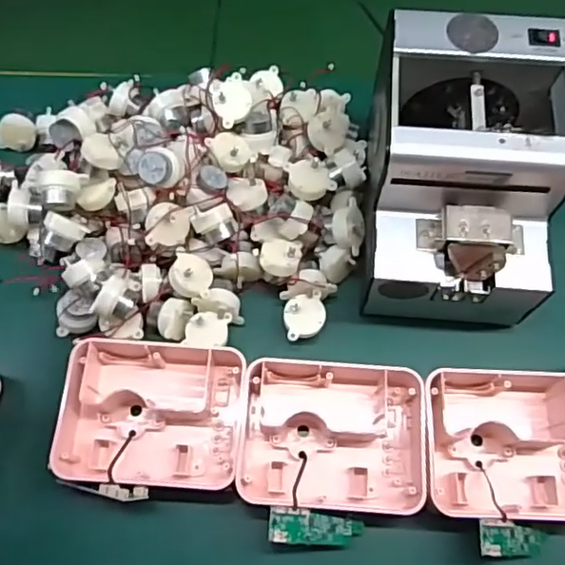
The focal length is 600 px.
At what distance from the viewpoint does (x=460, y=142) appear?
0.377 m

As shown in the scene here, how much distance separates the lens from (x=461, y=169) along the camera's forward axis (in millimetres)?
379

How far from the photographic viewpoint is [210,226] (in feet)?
1.497

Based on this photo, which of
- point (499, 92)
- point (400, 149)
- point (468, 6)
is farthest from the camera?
point (468, 6)

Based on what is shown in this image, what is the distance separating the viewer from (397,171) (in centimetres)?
38.5

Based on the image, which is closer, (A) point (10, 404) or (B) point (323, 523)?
(B) point (323, 523)

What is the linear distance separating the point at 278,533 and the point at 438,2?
726 mm

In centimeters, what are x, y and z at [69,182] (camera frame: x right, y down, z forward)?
(-16.3, -7.7, 45.9)

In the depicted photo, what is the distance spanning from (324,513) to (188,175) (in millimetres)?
271

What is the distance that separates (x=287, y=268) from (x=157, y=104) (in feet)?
0.594

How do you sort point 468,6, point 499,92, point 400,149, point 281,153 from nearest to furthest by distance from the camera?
point 400,149, point 499,92, point 281,153, point 468,6

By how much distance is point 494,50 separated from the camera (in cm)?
40.1

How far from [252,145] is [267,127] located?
20mm

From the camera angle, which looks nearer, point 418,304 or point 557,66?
point 557,66

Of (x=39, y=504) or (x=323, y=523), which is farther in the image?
(x=39, y=504)

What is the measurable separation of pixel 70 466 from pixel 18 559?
0.087 m

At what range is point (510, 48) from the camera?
1.313ft

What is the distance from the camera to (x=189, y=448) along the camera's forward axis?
1.442 feet

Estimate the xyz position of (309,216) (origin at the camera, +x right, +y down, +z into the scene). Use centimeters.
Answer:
(2.1, -5.1, 46.1)

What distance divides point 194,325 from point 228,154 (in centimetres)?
13.9

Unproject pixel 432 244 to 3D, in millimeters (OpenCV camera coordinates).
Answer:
(105, -26, 419)

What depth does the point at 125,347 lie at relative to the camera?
44.4 cm

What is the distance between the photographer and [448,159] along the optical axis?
0.377 meters
